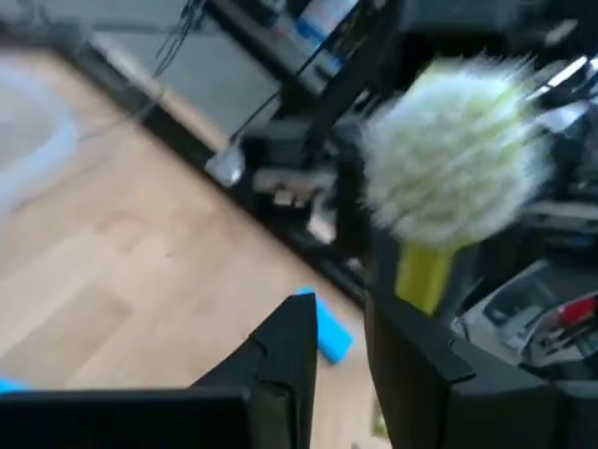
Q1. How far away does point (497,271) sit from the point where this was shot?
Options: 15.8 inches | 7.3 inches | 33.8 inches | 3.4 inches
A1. 7.3 inches

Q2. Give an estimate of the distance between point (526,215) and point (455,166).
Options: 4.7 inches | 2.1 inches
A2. 4.7 inches

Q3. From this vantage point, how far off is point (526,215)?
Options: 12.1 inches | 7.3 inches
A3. 7.3 inches

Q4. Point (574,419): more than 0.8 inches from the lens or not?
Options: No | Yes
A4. Yes

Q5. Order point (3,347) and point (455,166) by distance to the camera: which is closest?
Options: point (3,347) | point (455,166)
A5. point (455,166)

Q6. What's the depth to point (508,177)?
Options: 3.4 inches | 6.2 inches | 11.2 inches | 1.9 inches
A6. 3.4 inches

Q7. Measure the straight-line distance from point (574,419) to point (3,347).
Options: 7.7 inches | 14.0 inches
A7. 14.0 inches

